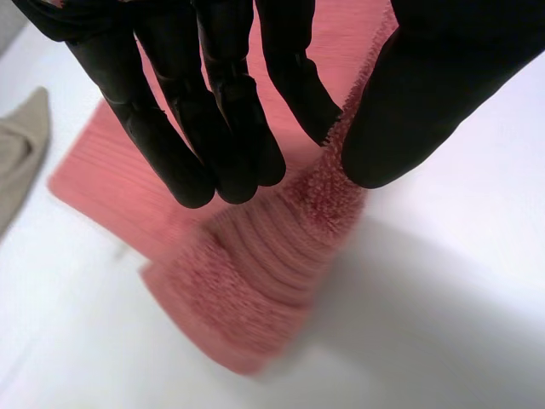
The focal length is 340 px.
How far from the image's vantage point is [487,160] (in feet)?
0.572

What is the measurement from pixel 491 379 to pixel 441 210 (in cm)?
7.7

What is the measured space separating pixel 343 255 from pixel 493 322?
72 millimetres

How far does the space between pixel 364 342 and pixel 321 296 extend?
2.8 centimetres

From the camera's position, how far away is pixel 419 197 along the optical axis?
175 millimetres

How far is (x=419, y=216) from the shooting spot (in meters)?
0.172

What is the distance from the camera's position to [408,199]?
0.176 metres

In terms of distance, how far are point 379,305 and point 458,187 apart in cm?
7.4

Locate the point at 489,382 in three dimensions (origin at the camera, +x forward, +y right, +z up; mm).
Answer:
(140, 91, -74)

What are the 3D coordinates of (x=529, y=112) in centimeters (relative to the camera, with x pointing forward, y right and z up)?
(18.0, 13.9, 5.2)

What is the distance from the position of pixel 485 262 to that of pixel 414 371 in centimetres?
6.1

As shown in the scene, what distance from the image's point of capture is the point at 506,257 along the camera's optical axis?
15.6 cm

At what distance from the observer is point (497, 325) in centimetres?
14.7

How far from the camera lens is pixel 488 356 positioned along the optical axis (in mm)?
143

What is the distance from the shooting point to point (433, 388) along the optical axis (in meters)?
0.143

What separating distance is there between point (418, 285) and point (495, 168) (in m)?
0.075

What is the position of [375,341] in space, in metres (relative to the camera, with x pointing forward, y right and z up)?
(0.155, 0.047, -0.062)

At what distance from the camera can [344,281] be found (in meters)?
0.168
